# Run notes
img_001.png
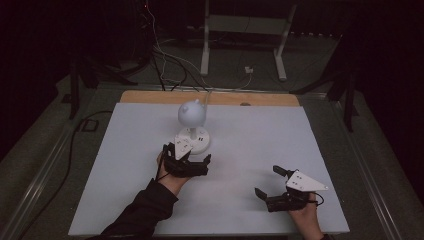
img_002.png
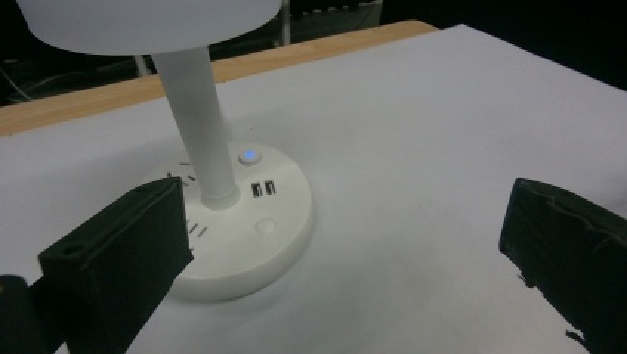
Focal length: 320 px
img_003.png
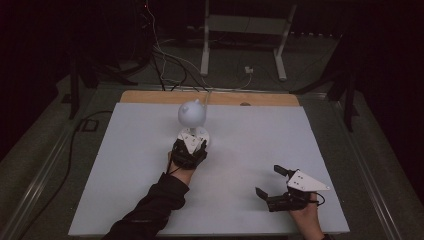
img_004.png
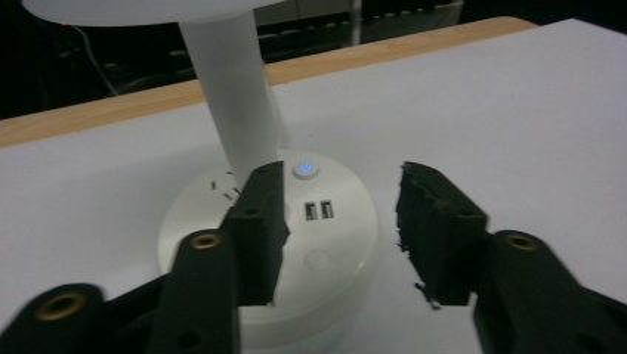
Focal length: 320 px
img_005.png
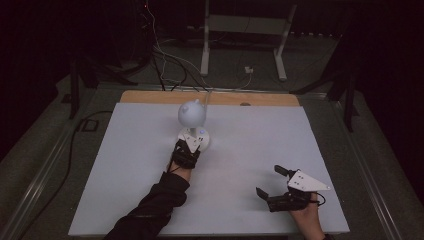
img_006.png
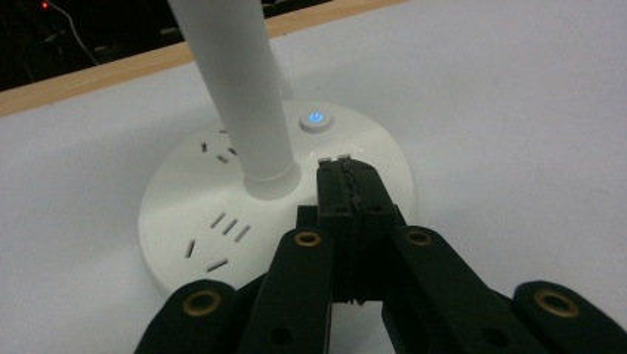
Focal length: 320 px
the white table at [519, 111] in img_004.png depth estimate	28 cm
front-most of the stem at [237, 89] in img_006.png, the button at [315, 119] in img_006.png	the stem
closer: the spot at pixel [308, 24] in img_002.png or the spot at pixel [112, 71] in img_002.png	the spot at pixel [112, 71] in img_002.png
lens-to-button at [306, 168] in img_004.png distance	19 cm
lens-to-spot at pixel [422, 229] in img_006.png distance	8 cm
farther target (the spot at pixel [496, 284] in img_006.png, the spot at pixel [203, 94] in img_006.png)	the spot at pixel [203, 94] in img_006.png
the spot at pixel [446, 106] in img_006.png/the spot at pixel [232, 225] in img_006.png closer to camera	the spot at pixel [232, 225] in img_006.png
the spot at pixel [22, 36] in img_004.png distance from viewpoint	121 cm
